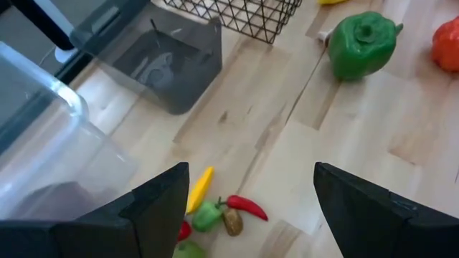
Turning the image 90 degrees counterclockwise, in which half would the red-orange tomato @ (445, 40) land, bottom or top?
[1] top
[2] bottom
[1] top
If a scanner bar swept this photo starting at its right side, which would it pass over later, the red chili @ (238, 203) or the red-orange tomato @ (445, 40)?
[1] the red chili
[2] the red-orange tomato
[1] the red chili
